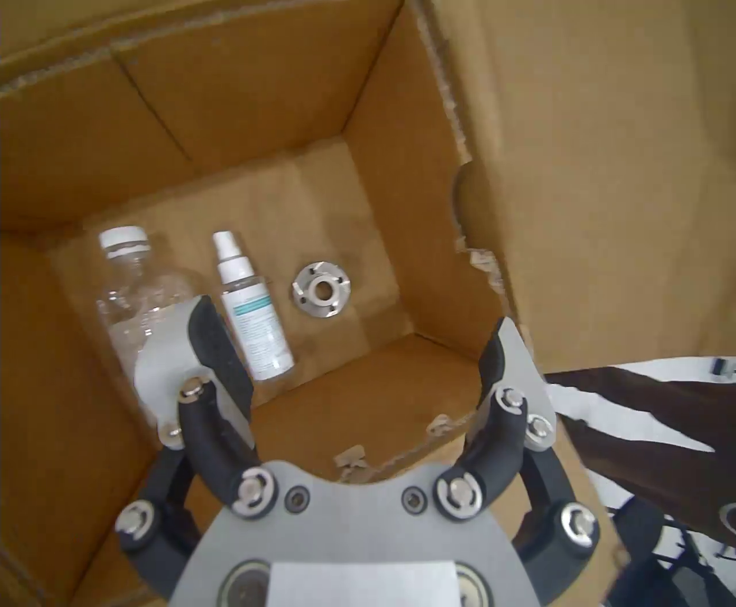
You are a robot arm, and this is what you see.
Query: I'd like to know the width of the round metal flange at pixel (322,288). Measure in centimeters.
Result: 5.6 centimeters
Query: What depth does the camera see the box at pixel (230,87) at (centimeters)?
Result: 15.2 centimeters
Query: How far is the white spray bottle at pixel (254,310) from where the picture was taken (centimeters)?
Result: 23.7 centimeters
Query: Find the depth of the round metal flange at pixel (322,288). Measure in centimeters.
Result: 27.9 centimeters
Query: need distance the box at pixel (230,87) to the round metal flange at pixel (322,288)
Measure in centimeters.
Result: 17.2 centimeters
